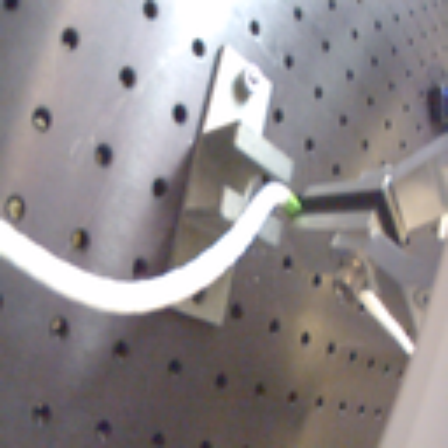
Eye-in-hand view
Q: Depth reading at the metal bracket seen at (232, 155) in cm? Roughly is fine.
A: 13
